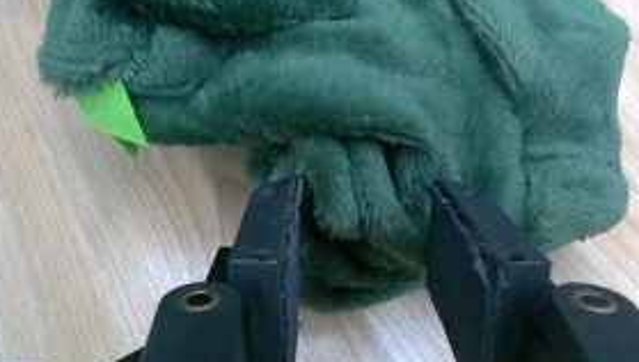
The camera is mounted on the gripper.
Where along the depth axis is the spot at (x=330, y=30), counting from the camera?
Its depth is about 11.7 cm.
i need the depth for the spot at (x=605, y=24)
It's roughly 13.3 cm from the lens.
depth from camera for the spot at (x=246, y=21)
Estimated at 11.3 cm.
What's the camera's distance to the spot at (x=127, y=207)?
Roughly 14.4 cm from the viewpoint.
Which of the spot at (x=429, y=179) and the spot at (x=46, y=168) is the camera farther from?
I think the spot at (x=46, y=168).
